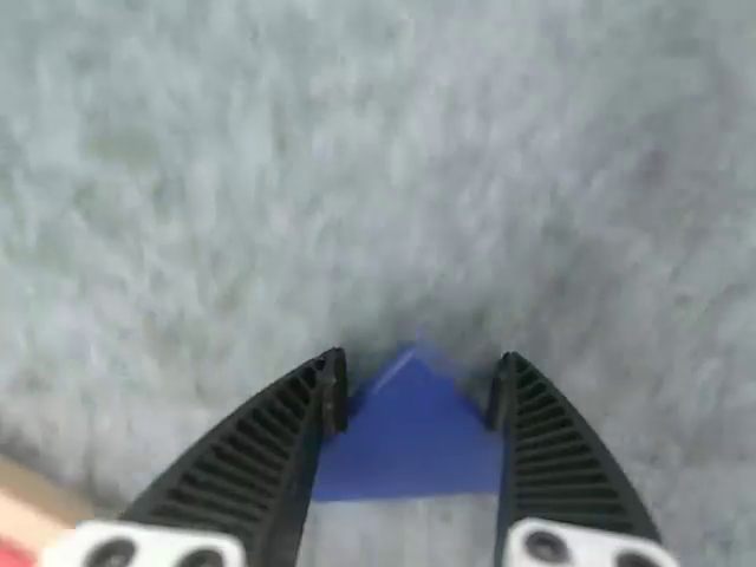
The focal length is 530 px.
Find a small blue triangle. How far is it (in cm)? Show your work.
Location: (416, 442)
Endpoints: (403, 351), (409, 498)
Span in pixels = sqrt((409 - 403)^2 + (498 - 351)^2) = 147 px
Actual span ≈ 3.5 cm
Depth = focal length * actual span / span in pixels = 530 * 3.5 / 147 = 12.6 cm
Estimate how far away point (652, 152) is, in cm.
12.7
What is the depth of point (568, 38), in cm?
12.2
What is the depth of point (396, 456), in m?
0.121
